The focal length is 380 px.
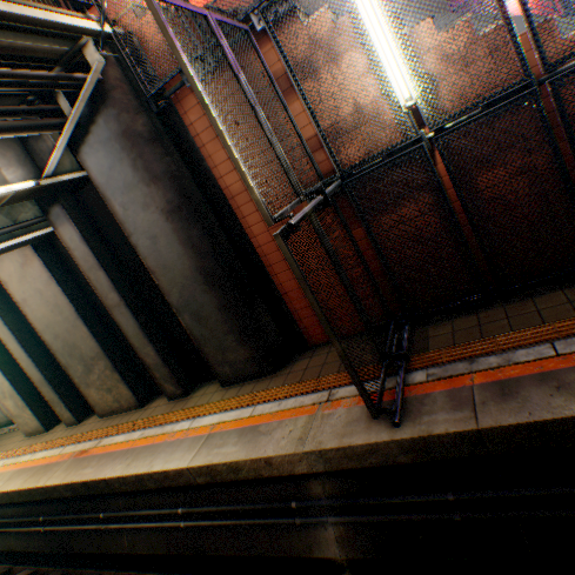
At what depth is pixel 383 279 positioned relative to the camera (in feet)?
19.4

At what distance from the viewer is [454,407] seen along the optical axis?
13.2ft

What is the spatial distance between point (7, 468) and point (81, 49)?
9.78 metres

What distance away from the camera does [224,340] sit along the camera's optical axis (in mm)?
6882

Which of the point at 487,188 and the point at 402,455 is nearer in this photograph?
the point at 402,455

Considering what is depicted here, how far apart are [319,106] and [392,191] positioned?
150cm

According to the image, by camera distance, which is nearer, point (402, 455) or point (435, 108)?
point (402, 455)

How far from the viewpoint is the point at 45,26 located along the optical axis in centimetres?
454

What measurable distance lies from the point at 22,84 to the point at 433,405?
626cm

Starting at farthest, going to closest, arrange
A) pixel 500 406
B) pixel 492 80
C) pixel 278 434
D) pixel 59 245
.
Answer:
pixel 59 245
pixel 278 434
pixel 492 80
pixel 500 406

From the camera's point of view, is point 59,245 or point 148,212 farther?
point 59,245

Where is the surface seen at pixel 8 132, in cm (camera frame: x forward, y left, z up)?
(492, 372, 208)

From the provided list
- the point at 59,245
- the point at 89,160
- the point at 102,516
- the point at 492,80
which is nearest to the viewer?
the point at 492,80

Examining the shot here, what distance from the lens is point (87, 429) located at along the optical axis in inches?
360

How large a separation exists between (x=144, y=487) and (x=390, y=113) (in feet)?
22.0

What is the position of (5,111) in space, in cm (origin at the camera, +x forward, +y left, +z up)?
(498, 382, 240)

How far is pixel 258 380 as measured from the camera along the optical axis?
6910 mm

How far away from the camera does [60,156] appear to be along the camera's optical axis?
5.84m

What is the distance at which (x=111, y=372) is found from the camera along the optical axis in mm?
8483

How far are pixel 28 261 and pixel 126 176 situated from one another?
350cm

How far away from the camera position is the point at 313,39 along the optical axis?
475 centimetres

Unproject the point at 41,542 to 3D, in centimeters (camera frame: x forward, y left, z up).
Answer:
(805, 494, -510)

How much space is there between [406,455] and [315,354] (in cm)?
272
